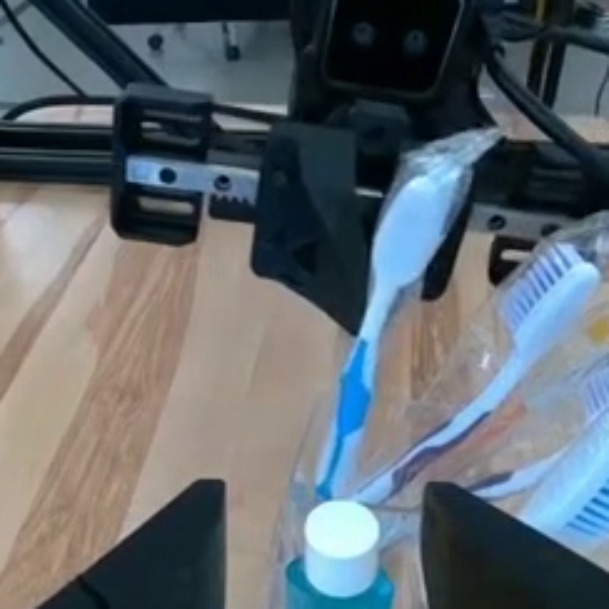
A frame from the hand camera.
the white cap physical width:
2.1 cm
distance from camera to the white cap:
24.2 cm
